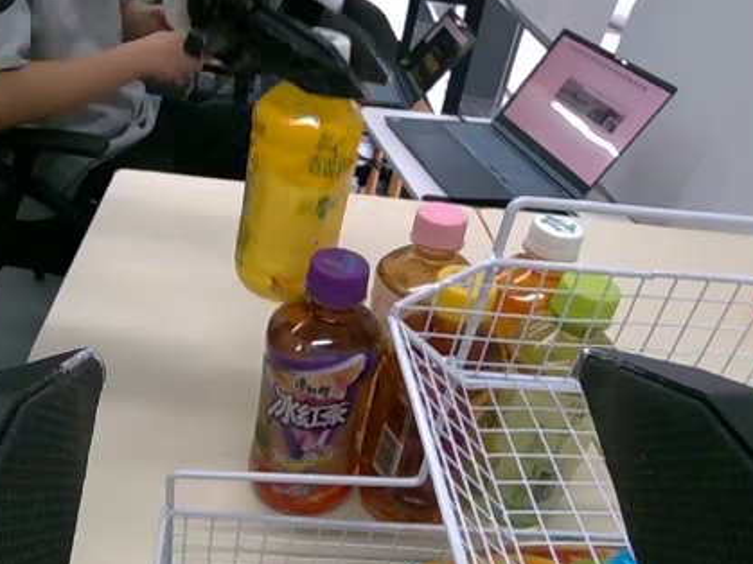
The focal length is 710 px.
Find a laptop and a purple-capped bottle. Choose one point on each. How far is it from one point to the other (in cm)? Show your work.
Laptop: pixel (586, 103), depth: about 112.0 cm
Purple-capped bottle: pixel (322, 338), depth: about 33.4 cm
Offset across the image: about 56.7 cm
Depth offset = 112.0 - 33.4 = 78.6 cm
Total distance = sqrt(offset across the image^2 + depth offset^2) = sqrt(56.7^2 + 78.6^2) = 96.9 cm
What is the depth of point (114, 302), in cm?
53.0
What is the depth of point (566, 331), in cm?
33.6
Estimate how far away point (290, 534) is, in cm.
37.9
